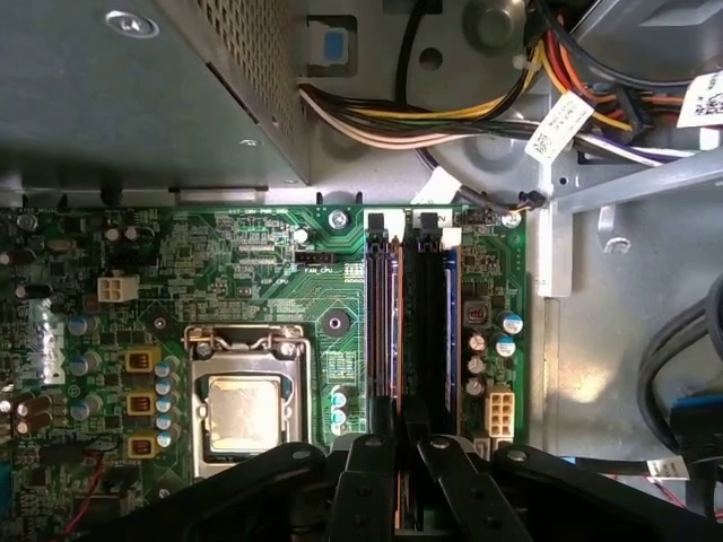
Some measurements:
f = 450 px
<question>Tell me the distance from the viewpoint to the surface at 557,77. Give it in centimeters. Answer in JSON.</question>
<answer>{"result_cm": 15.3}</answer>
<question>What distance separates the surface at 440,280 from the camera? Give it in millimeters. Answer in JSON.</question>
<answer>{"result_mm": 169}</answer>
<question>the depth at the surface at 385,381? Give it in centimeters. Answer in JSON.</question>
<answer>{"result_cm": 17.4}</answer>
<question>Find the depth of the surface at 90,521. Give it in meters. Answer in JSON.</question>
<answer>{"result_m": 0.193}</answer>
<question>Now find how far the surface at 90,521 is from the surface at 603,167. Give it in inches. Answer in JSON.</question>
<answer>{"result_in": 10.6}</answer>
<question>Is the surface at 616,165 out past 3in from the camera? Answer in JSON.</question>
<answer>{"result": true}</answer>
